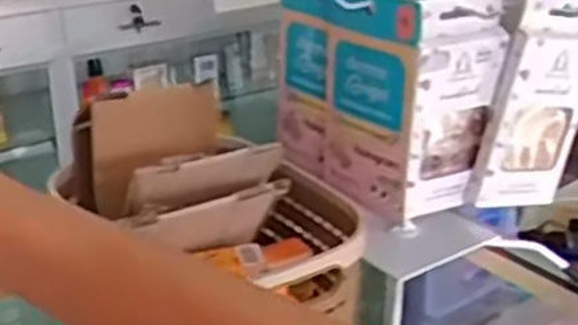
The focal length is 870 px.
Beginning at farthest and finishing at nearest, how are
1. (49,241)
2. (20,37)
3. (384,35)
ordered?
1. (20,37)
2. (384,35)
3. (49,241)

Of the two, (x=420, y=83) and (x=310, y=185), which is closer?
(x=420, y=83)

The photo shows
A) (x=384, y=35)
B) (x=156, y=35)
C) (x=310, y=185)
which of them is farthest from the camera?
(x=156, y=35)

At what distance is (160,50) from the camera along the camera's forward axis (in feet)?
6.603

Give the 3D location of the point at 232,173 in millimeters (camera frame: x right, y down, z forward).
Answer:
(-36, 7, 556)

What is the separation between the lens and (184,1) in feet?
6.273

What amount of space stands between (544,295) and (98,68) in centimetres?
148.5

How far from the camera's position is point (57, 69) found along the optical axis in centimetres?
184.2

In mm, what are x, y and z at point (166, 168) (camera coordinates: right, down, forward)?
(-75, 4, 533)

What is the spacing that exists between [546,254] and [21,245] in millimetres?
464

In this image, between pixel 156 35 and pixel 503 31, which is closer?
pixel 503 31

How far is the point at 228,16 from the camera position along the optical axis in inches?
77.11

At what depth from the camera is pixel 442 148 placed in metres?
0.569

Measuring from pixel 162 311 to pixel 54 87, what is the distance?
1.660 metres

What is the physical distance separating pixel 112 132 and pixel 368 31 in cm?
18.1

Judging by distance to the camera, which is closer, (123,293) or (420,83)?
(123,293)

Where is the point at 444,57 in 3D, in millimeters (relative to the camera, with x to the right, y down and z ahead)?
(93, -63, 526)

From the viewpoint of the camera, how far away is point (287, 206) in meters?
0.617

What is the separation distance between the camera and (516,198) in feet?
1.899

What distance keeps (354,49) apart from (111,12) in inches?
55.09

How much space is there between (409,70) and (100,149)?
0.210 meters

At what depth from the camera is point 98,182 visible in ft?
1.925

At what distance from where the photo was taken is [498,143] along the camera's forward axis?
0.559 metres
